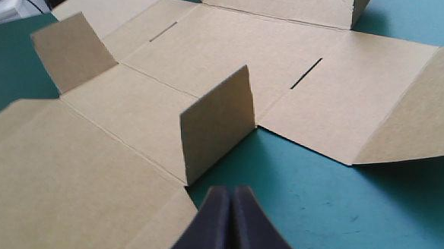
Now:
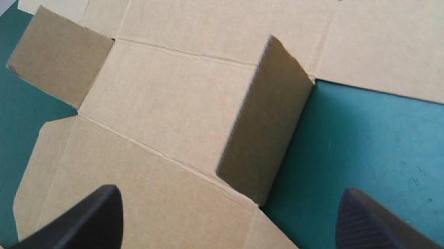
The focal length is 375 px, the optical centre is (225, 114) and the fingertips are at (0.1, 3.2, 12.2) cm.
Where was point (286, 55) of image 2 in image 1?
[247, 86]
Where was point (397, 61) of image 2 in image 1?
[312, 129]
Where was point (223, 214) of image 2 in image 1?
[153, 187]
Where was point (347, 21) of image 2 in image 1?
[290, 100]
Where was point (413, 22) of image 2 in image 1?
[329, 112]
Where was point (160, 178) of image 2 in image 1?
[110, 156]
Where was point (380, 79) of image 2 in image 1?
[298, 136]
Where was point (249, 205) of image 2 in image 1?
[177, 184]
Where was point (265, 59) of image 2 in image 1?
[233, 77]
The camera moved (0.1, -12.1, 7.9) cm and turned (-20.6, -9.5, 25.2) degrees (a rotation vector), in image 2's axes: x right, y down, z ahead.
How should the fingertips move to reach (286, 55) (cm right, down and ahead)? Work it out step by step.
Match in image 1: (247, 86)
Lens distortion: small
Without the rotation = (247, 86) rotated by (20.6, 9.5, -25.2) degrees = (267, -80)
Disparity in y = -80 - 55 = -135 px
Pixels from centre = -80 - 114 = -194 px
Depth = (focal length * move down - pixels from centre * move ahead) / disparity = (375 * (-12.1) - (-194) * 7.9) / (-135) = (-4537.5 - (-1532.6)) / (-135) = -3004.9 / (-135) = 22.3 cm
Right of the camera = (x - centre x) * depth / focal length = (286 - 225) * 22.3 / 375 = 3.6 cm
Down from the camera = (y - centre y) * depth / focal length = (55 - 114) * 22.3 / 375 = -3.5 cm
From the fingertips = (right, down, depth) - fingertips = (3.6, -3.5, 22.3) - (0.1, 3.2, 12.2) = (3.5, -6.7, 10.1) cm
Between the fingers? no
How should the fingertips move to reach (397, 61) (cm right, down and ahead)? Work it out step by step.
Match in image 1: (312, 129)
Lens distortion: small
Without the rotation = (312, 129) rotated by (20.6, 9.5, -25.2) degrees = (354, -69)
Disparity in y = -69 - 61 = -130 px
Pixels from centre = -69 - 114 = -183 px
Depth = (focal length * move down - pixels from centre * move ahead) / disparity = (375 * (-12.1) - (-183) * 7.9) / (-130) = (-4537.5 - (-1445.7)) / (-130) = -3091.8 / (-130) = 23.8 cm
Right of the camera = (x - centre x) * depth / focal length = (397 - 225) * 23.8 / 375 = 10.9 cm
Down from the camera = (y - centre y) * depth / focal length = (61 - 114) * 23.8 / 375 = -3.4 cm
From the fingertips = (right, down, depth) - fingertips = (10.9, -3.4, 23.8) - (0.1, 3.2, 12.2) = (10.8, -6.6, 11.6) cm
Between the fingers? no
